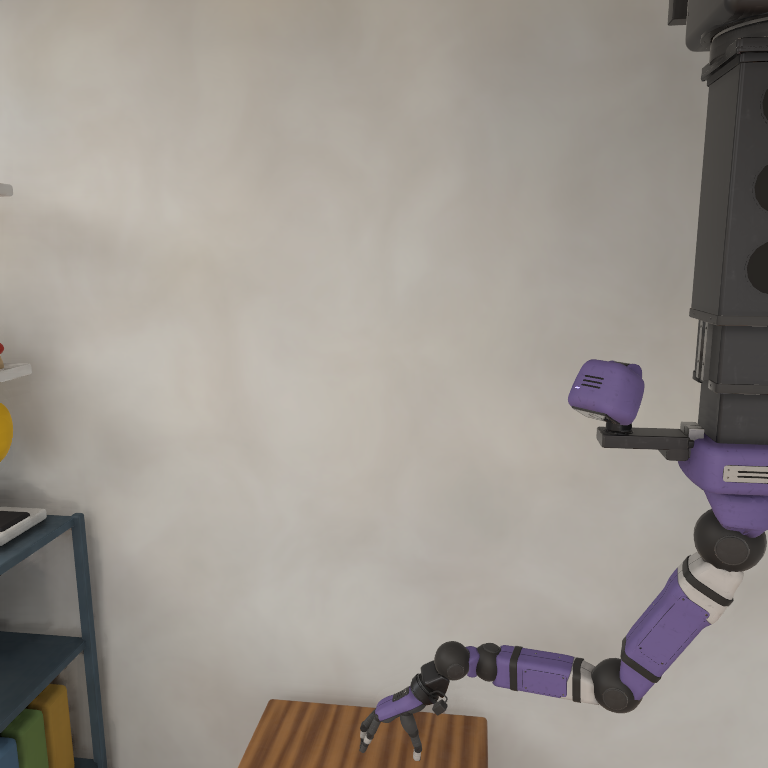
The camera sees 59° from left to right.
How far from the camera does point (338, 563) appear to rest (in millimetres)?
1888

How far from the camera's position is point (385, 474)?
1821mm

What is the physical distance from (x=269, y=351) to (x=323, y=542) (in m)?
0.545

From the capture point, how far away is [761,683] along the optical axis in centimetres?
178.9

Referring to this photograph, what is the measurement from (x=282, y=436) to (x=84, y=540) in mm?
642

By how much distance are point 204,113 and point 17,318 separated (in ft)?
2.514

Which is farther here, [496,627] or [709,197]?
[496,627]

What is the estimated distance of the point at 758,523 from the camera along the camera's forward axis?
3.701ft

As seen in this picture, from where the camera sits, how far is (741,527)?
1133 millimetres

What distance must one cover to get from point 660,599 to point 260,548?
1073 millimetres

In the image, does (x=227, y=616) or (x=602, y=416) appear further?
(x=227, y=616)

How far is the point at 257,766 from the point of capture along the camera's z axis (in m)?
1.642

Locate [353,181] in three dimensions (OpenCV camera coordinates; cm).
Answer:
(-7.5, -50.0, 168.8)

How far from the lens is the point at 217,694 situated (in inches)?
79.55

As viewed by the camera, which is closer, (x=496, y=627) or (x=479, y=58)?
(x=479, y=58)

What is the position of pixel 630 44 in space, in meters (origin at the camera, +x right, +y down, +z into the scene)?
(0.558, -0.768, 1.548)

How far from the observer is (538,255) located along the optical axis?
5.453 feet

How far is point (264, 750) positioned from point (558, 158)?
1606 millimetres

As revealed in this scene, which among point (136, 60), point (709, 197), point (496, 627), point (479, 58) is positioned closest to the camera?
point (709, 197)

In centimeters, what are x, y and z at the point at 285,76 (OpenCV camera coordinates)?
(-23.9, -74.7, 166.3)

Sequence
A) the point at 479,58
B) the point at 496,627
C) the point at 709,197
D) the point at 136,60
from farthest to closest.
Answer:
the point at 496,627 > the point at 136,60 > the point at 479,58 > the point at 709,197

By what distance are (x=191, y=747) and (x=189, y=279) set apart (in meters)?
1.402

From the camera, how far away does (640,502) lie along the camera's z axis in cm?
174.2
